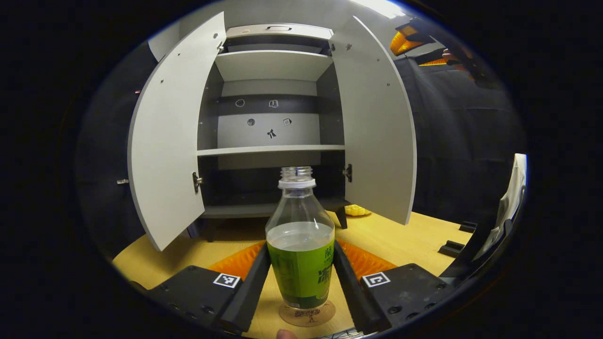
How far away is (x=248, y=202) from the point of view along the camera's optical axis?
1.586ft

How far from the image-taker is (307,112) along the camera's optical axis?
709mm

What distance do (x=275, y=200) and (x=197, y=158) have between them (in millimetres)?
303

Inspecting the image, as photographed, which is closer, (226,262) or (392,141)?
(226,262)

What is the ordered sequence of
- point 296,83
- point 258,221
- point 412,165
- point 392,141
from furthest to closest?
1. point 296,83
2. point 258,221
3. point 392,141
4. point 412,165

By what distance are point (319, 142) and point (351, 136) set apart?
0.325m

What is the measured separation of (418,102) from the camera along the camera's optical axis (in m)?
0.910

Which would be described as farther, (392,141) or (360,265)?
(392,141)

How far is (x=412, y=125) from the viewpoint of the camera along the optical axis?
215mm

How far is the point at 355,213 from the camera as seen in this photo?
1.849 feet

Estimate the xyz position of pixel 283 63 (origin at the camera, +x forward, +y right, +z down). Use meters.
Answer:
(0.494, -0.076, -0.537)

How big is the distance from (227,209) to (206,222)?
0.200 metres

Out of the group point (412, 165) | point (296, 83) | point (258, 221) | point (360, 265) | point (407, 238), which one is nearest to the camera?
point (360, 265)

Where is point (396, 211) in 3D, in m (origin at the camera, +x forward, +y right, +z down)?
(0.268, 0.205, 0.096)

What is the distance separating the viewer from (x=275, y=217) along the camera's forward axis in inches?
4.70

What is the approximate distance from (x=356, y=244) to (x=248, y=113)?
74.2 centimetres

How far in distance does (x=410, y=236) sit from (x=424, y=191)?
0.898 metres

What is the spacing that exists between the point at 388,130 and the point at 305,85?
2.035ft

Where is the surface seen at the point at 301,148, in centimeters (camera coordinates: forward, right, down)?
(41.3, 0.0, -7.4)

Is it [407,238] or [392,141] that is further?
[407,238]

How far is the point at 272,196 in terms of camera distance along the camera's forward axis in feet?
1.869

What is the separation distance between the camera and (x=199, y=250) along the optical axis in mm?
324

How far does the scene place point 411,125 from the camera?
0.214 m
